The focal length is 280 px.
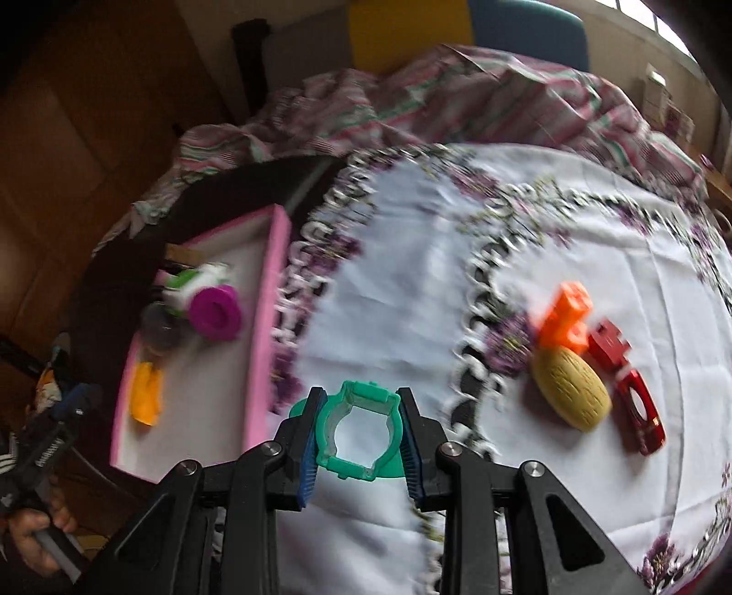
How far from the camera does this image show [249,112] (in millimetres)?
905

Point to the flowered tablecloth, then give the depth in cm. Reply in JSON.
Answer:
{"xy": [412, 275], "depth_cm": 24.7}

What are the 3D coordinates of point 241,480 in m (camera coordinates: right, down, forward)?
(-0.033, 0.044, 0.063)

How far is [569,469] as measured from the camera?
0.440 feet

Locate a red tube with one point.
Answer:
(641, 412)

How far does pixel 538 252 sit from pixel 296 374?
9.93 inches

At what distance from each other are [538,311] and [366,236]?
18.2cm

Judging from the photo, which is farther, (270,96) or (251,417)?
(270,96)

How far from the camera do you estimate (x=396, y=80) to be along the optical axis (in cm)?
49.2

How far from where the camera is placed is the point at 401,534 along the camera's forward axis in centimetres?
14.0

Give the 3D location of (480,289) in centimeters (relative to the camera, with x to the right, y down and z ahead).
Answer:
(10.4, -2.6, 22.5)

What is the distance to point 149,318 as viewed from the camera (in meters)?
0.242

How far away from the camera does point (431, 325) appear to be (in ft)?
0.715

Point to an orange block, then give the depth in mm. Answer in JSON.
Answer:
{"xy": [565, 316], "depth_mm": 150}

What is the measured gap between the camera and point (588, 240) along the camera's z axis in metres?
0.223

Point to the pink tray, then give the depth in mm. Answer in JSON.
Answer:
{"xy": [266, 328], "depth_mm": 217}

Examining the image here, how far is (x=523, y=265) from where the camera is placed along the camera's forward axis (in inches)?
8.99

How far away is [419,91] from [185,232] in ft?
1.892

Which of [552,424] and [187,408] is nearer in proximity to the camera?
[552,424]

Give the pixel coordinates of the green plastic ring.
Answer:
(359,433)

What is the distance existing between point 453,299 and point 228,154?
0.675 m

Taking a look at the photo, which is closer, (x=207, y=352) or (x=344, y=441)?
(x=344, y=441)
